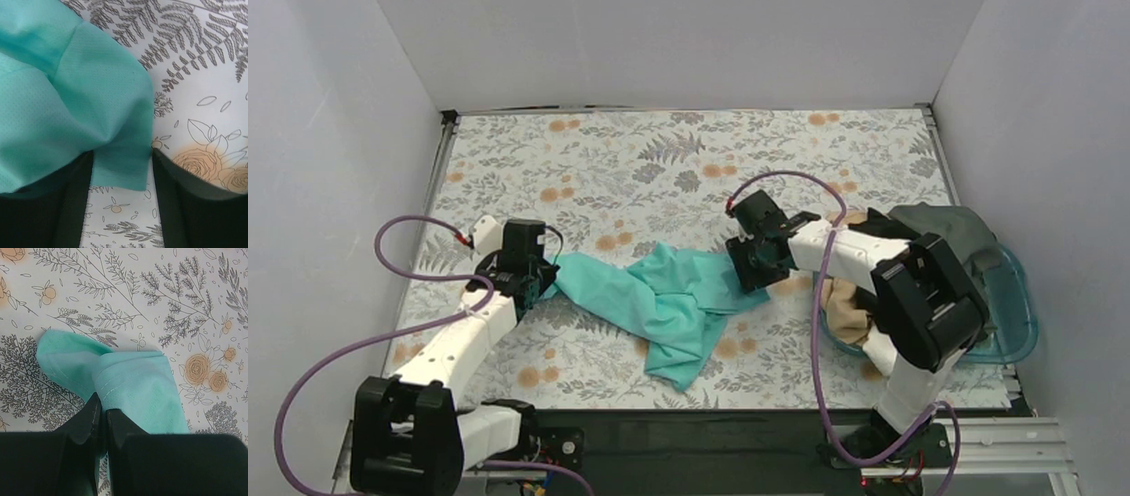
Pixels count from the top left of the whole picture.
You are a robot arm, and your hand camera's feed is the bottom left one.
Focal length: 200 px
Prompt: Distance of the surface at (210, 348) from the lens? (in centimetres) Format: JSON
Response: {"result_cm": 26.5}

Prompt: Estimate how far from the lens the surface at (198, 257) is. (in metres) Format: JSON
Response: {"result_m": 0.238}

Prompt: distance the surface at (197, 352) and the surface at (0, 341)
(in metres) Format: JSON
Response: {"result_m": 0.217}

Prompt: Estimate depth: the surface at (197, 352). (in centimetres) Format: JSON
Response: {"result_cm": 25.8}

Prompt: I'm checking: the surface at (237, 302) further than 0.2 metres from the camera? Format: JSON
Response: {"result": true}

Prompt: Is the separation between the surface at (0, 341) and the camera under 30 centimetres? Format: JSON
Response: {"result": true}

